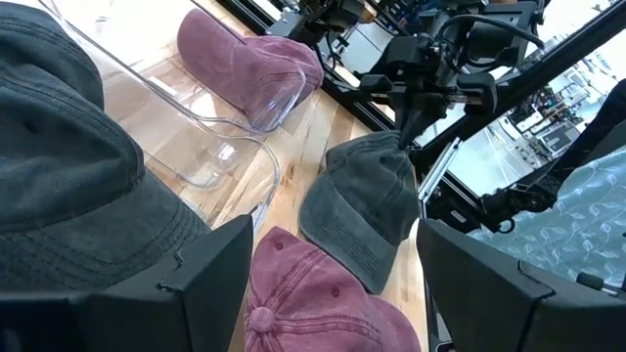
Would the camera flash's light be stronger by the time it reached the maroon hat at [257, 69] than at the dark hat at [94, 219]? no
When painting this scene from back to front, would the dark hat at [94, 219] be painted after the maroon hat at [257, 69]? yes
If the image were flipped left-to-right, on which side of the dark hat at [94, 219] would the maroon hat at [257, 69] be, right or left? left
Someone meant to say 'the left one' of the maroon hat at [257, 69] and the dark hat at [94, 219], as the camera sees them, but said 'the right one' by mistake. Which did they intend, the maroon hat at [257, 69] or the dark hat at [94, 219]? the dark hat
